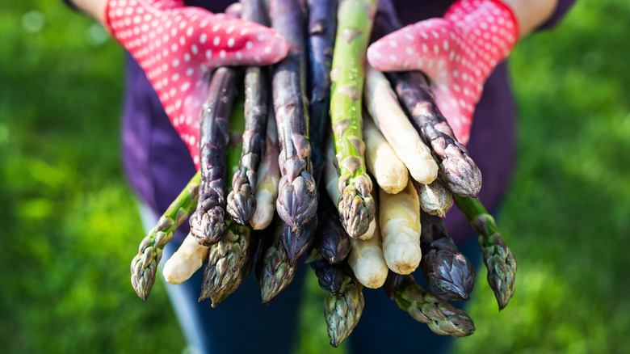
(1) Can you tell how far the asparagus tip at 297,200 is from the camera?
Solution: 44.9cm
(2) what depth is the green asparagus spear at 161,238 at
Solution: 48.9cm
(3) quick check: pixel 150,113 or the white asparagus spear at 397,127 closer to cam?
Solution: The white asparagus spear at 397,127
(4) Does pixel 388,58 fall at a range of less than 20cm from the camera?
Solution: No
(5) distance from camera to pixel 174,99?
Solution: 52.9cm
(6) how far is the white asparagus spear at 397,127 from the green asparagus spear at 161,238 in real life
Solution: 14.1cm
